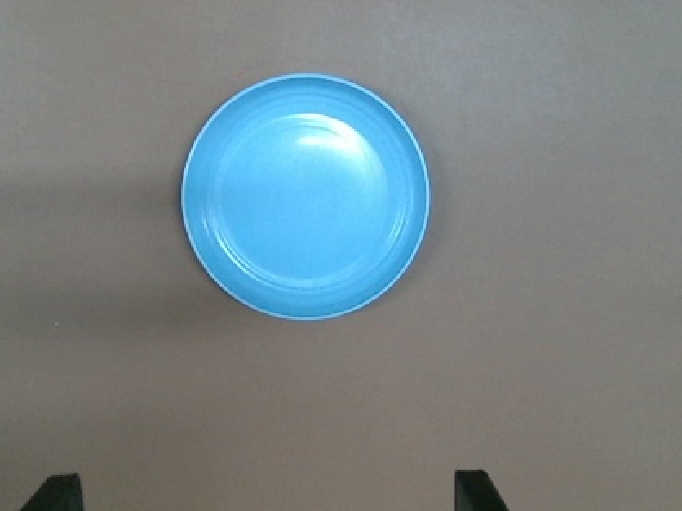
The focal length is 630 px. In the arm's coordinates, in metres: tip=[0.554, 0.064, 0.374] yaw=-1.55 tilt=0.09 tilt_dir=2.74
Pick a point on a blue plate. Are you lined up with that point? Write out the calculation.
Blue plate: pixel (305, 173)
Spot straight below the gripper: (310, 236)
Gap right in the picture ≈ -0.003 m
Gap up in the picture ≈ 0.052 m
Picture right, in the arm's axes = (cos(yaw), sin(yaw)) = (cos(-1.55), sin(-1.55)) = (0.021, -1.000)
Picture up, in the arm's axes = (-sin(yaw), cos(yaw)) = (1.000, 0.021)
Move = gap right · picture right + gap up · picture up = -0.003 · (0.021, -1.000) + 0.052 · (1.000, 0.021) = (0.052, 0.004) m
Goal = tip + move = (0.554, 0.064) + (0.052, 0.004) = (0.606, 0.068) m
Length of the move = √(0.052² + 0.004²) = 0.052 m
Lined up (within 0.02 m)? 0.052 ≥ 0.02, so no
